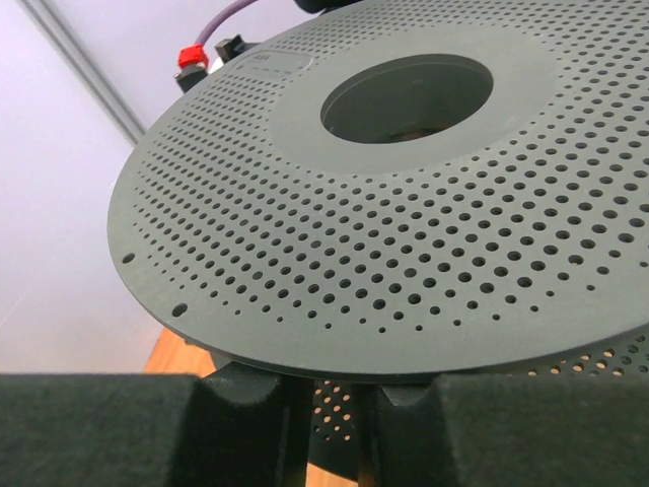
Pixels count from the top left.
Depth estimate for the point at x=417, y=130, please. I need it in inches. No need to be exact. Digits only.
7
Say the depth of the point at x=530, y=201. I need it in inches. No need to be exact. Digits only.
4
How far is the point at x=530, y=201 away from the point at x=53, y=361 in inches? No need to be exact. Digits only.
28
